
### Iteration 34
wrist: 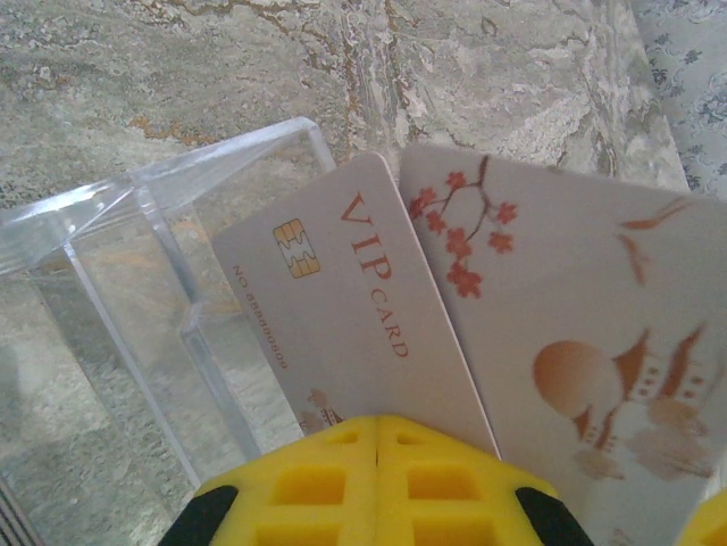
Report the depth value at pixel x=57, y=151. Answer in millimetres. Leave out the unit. 114
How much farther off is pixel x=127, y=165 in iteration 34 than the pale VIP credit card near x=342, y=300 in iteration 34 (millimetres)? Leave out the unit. 38
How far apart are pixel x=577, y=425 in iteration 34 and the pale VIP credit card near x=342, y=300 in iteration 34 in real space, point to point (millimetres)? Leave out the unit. 45

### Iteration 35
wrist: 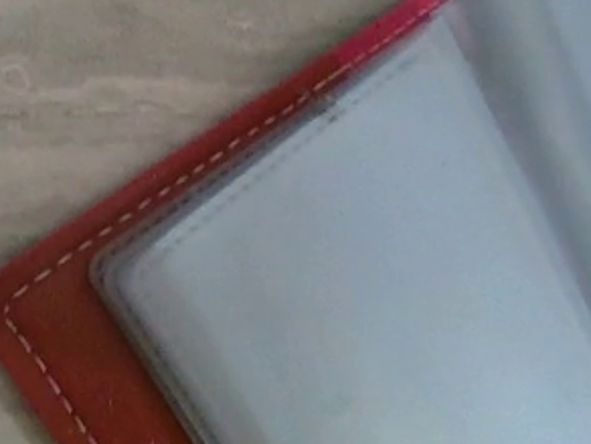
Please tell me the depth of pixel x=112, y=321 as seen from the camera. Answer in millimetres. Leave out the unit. 93

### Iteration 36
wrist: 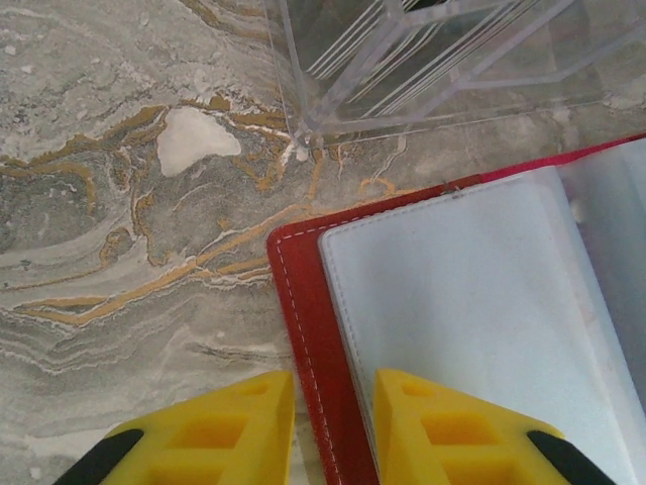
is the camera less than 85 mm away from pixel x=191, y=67 No.

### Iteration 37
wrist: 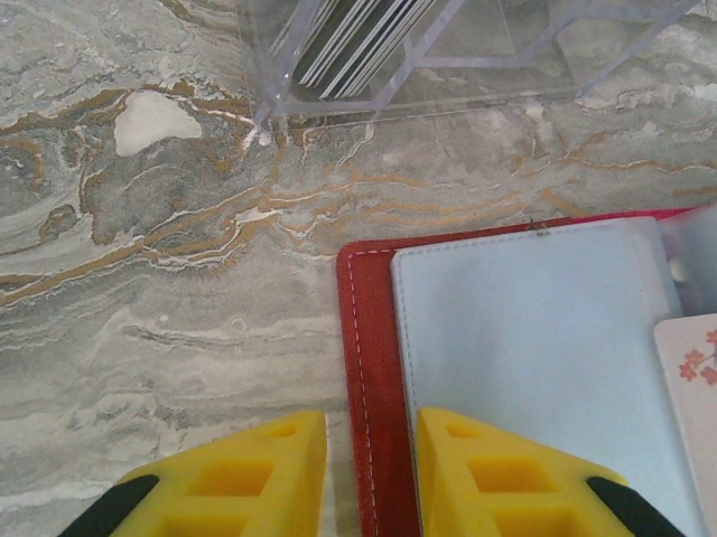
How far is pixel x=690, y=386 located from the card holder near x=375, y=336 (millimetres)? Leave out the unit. 67
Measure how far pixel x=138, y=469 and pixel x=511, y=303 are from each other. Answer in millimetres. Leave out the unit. 76
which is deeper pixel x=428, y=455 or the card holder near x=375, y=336 card holder near x=375, y=336
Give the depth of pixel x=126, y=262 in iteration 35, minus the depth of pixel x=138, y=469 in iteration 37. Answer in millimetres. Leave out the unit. 23
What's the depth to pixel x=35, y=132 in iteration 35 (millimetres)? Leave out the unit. 91
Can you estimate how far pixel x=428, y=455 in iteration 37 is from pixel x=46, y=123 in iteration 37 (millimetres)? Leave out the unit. 120
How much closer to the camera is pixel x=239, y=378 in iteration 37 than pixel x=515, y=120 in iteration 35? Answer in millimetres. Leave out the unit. 21
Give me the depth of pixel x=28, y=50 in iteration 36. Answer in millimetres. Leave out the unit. 105
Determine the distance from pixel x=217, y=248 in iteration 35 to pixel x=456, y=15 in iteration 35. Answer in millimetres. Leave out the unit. 54
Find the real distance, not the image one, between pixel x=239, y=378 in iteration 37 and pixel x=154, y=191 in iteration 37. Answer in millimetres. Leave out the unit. 51
